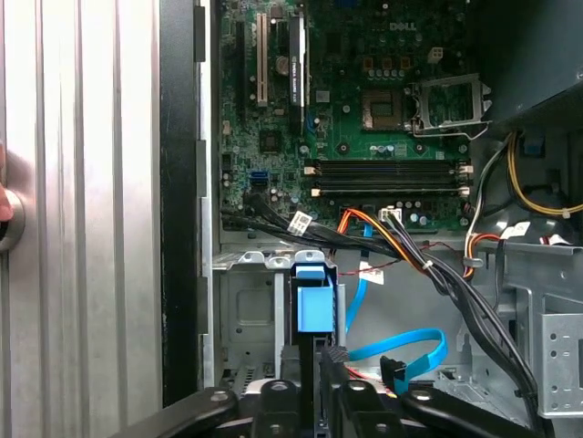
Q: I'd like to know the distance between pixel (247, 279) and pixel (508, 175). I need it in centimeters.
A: 27.0 cm
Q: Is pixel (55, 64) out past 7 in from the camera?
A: yes
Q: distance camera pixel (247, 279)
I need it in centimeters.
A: 36.7 cm
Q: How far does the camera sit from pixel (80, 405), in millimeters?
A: 370 mm
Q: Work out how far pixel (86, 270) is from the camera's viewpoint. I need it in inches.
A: 14.6 in
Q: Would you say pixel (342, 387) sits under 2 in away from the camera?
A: no
